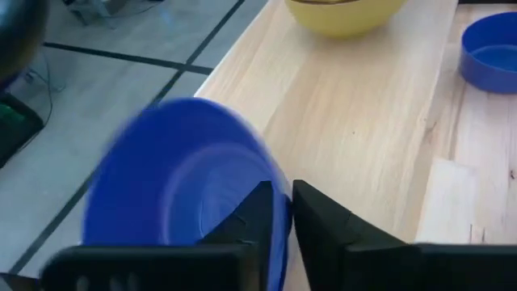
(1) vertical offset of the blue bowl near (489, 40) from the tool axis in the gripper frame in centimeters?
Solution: 7.4 up
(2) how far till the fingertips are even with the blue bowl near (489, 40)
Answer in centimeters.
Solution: 29.6
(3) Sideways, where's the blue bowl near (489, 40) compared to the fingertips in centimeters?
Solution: 30.8 to the right
